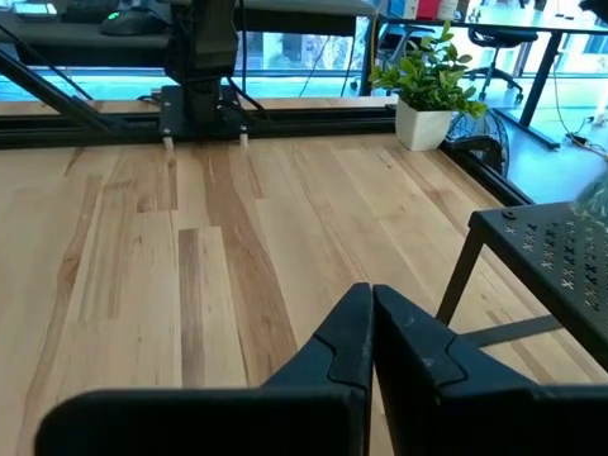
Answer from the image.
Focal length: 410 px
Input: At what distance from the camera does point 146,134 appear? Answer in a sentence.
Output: Point 146,134 has a depth from the camera of 61.4 cm.
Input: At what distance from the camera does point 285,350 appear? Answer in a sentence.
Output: Point 285,350 has a depth from the camera of 33.0 cm.
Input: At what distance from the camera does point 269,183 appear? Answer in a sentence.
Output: Point 269,183 has a depth from the camera of 54.4 cm.
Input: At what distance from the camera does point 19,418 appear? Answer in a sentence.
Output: Point 19,418 has a depth from the camera of 28.0 cm.
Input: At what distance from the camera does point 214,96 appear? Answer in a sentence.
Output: Point 214,96 has a depth from the camera of 61.6 cm.
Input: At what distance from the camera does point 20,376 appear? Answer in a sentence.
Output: Point 20,376 has a depth from the camera of 30.5 cm.
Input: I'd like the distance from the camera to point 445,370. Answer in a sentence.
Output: In camera coordinates, point 445,370 has a depth of 6.0 cm.
